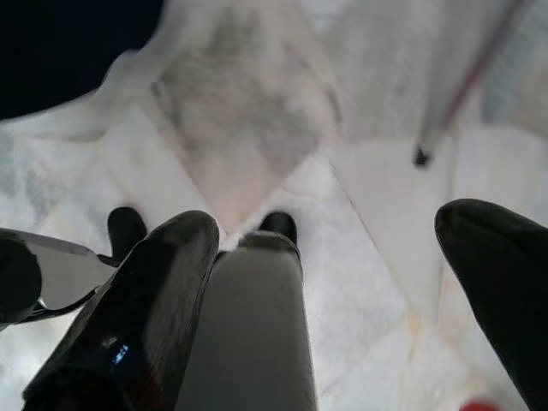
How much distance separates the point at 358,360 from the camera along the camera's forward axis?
0.624 metres

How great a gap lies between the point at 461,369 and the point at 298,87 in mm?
577

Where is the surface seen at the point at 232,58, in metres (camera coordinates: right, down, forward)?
(-0.076, -0.249, 0.598)

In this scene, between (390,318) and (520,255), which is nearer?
(520,255)

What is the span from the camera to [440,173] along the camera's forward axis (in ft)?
1.928

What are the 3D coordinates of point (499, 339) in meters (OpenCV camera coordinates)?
(0.050, 0.031, 0.078)

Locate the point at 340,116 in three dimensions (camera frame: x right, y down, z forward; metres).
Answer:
(0.110, -0.146, 0.594)

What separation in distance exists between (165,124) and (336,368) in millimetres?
539

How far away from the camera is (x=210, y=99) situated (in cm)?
60.6

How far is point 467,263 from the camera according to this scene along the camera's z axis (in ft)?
0.289

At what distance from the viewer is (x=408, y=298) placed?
1.997ft

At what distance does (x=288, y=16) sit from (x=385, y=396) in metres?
0.698

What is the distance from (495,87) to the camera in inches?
22.35

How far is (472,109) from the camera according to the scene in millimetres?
574

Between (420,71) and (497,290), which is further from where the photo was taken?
(420,71)

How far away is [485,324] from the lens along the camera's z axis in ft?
0.273

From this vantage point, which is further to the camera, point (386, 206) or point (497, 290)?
point (386, 206)

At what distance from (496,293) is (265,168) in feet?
1.781

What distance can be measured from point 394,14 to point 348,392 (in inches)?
26.38

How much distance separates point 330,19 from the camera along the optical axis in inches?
22.90

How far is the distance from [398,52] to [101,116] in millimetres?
534
